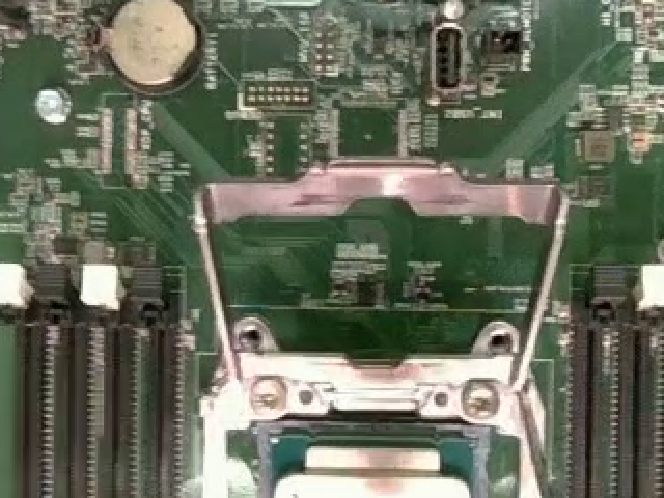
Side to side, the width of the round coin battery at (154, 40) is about 20mm.
